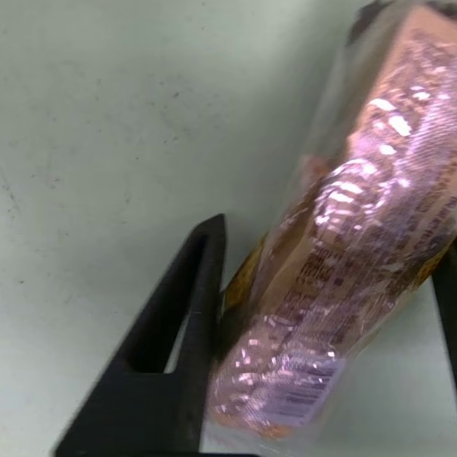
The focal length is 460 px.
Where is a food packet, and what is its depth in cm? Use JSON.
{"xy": [456, 74], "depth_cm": 8.1}
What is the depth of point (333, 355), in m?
0.11
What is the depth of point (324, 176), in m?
0.09
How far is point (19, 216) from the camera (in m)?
0.13
